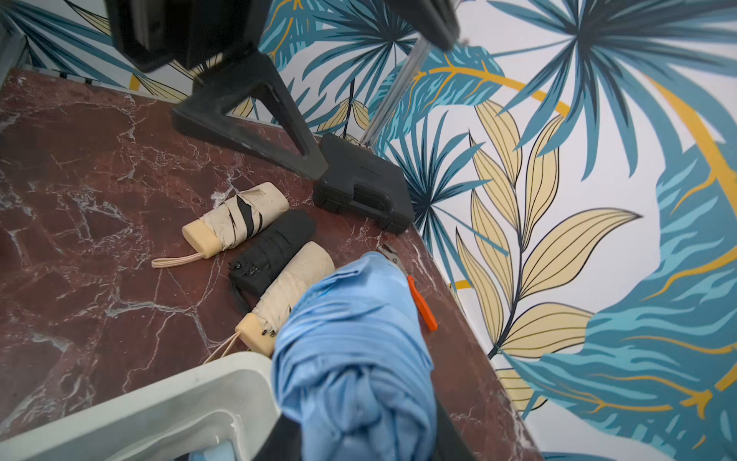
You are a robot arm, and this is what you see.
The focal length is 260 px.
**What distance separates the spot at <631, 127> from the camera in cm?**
40.7 cm

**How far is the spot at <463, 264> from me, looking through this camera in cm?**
62.0 cm

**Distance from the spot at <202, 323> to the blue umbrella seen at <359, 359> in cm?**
33.3 cm

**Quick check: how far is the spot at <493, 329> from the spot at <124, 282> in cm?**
64.2 cm

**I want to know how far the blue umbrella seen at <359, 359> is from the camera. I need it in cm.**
6.4 cm

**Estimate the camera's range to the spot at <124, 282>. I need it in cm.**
30.3 cm

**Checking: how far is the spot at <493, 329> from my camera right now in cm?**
56.7 cm

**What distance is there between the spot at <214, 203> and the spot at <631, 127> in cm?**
67.7 cm

